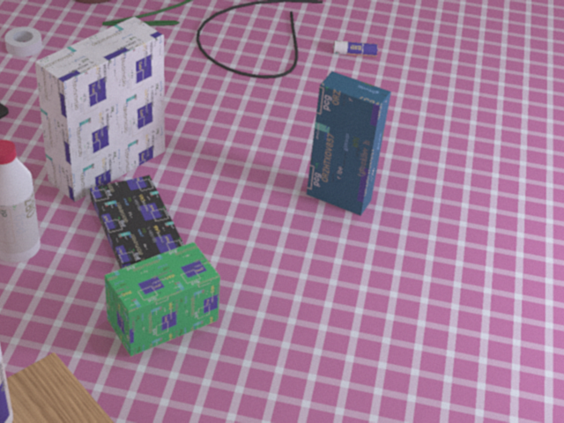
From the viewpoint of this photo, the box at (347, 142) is 1.27 metres away.
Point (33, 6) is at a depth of 1.66 metres.
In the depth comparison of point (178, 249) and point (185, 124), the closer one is point (178, 249).
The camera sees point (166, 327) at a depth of 1.14 metres.
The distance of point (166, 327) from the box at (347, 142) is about 0.34 metres.
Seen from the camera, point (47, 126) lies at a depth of 1.27 metres.
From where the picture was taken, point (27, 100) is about 1.47 metres away.
